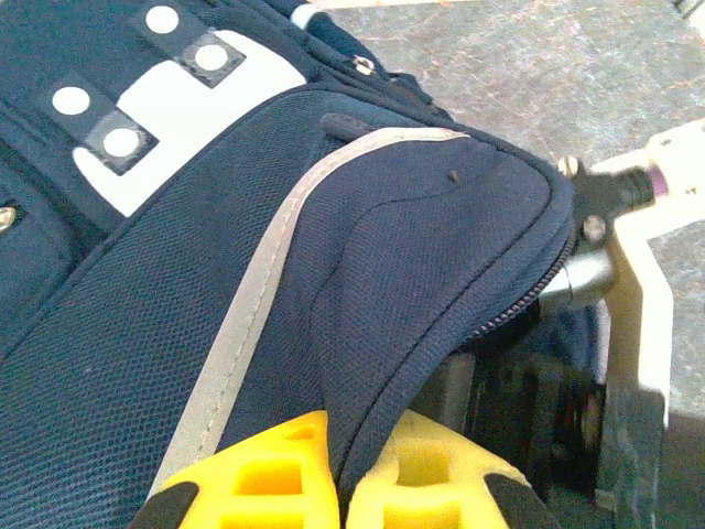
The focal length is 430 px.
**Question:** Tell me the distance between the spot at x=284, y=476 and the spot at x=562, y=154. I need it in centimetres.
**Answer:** 41.1

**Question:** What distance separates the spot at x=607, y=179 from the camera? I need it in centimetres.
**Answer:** 11.4

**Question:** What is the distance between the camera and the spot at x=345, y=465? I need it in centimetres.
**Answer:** 6.5

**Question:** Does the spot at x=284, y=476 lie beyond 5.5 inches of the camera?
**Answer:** No

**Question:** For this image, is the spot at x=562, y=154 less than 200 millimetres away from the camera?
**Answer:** No

